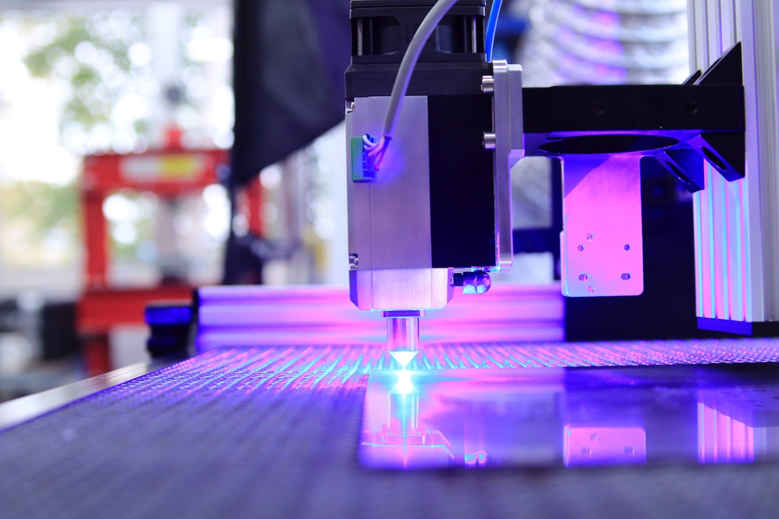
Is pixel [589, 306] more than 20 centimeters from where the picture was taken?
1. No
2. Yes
2
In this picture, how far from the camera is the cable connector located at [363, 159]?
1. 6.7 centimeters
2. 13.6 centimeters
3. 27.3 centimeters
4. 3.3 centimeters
3
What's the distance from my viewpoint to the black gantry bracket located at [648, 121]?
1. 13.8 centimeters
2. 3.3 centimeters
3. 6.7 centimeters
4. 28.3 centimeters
4
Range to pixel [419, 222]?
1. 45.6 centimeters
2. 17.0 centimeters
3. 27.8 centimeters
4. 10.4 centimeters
3
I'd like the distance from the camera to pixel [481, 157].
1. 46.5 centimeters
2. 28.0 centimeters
2
